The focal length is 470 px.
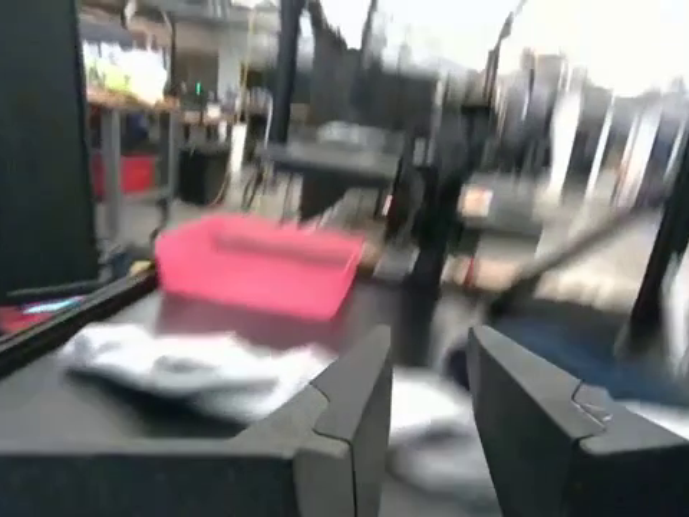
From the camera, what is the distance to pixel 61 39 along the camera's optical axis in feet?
5.262

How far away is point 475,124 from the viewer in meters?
0.589

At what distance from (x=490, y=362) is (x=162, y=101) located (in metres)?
3.478

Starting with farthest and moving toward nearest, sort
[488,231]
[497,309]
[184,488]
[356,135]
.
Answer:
[356,135]
[488,231]
[497,309]
[184,488]

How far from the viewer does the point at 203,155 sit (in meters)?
4.372

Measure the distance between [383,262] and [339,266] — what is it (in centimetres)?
9.4

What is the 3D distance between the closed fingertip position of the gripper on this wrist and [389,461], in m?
0.296

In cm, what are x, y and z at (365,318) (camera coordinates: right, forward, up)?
(2.9, 62.4, -8.0)

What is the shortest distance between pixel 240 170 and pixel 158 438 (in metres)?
4.747

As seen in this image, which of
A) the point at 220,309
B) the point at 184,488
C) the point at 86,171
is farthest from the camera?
the point at 86,171

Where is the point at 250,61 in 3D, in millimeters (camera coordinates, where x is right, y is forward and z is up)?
(-962, 4932, 2047)

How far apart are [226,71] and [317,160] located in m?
4.294

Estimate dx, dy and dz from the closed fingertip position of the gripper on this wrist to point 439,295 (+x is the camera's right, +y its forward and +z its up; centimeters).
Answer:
(13.3, 62.7, -3.9)

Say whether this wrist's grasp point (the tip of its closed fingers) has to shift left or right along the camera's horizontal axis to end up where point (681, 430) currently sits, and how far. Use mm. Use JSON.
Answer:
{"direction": "right", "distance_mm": 292}

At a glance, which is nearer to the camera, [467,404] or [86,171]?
[467,404]

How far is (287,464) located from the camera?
0.035m

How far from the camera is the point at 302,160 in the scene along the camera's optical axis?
1154 millimetres

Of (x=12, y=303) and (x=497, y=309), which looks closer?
(x=497, y=309)

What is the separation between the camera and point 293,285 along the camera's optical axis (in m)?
0.601

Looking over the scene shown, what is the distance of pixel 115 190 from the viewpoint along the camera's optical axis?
2933mm

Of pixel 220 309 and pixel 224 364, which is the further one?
pixel 220 309

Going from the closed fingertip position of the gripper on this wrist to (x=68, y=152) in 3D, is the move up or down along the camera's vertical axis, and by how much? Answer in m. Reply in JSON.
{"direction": "up", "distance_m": 0.385}

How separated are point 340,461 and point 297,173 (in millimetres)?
1150

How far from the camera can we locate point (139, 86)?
2.994m

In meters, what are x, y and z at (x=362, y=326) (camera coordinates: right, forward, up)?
(0.024, 0.600, -0.088)

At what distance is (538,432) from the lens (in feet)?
0.214

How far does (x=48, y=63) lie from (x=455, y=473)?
1.800 m
